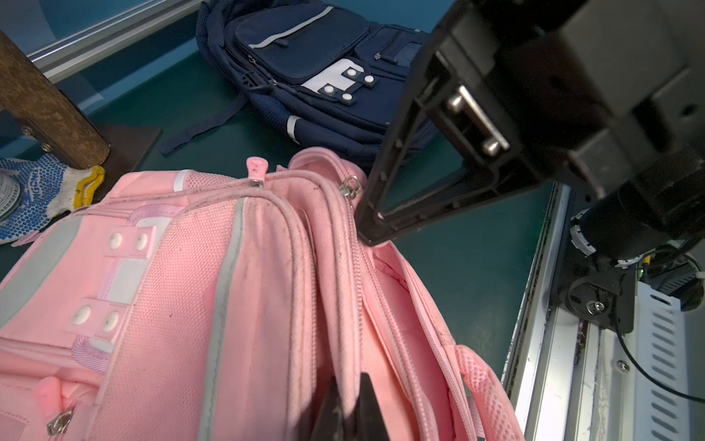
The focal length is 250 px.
**Distance from camera: which is greater, the spot at (599,300) or the spot at (332,255)? Reply in plain English.**
The spot at (599,300) sits farther back.

**Give the depth of the spot at (120,341) relative to the camera. Measure in centimetres. Reply in plain English.**
That's 13.3 cm.

**Can you tell me which is farther away, the spot at (286,344) or the spot at (222,108)? Reply in plain English.**
The spot at (222,108), by depth.

**what is distance of the spot at (92,59) to the camera
Measure in centimetres. Reply in plain English.**
The camera is 36.0 cm from the spot at (92,59).

**Guess how far the spot at (209,251) is from the lens. Measure in centimetres. Reply in plain English.**
Looks like 13.9 cm.

**The spot at (599,300) and the spot at (209,251): distance? Measure in centimetres. Reply in plain English.**
Roughly 34.4 cm.

**Work out how far the spot at (92,59) is from the spot at (120,341). Measure in centimetres. Reply in plain English.**
It comes to 44.5 cm.

